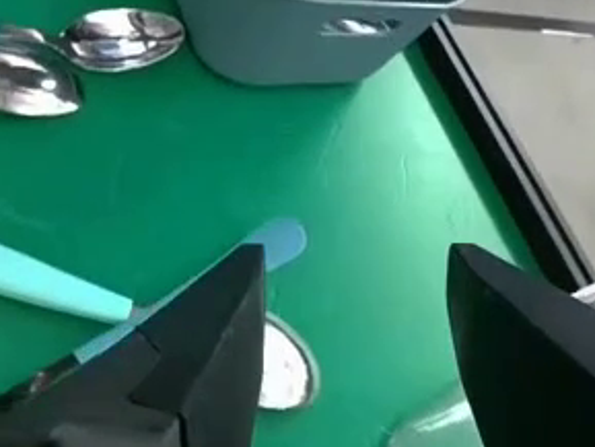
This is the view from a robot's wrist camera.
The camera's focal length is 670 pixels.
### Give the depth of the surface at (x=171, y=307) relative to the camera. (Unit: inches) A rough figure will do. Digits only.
3

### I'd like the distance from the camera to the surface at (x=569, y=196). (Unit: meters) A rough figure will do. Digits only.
1.78

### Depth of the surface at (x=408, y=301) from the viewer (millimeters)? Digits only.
327

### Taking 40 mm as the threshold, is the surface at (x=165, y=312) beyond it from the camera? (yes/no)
yes

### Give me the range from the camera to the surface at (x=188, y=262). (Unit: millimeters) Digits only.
287

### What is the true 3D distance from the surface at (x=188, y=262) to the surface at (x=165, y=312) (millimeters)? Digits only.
209

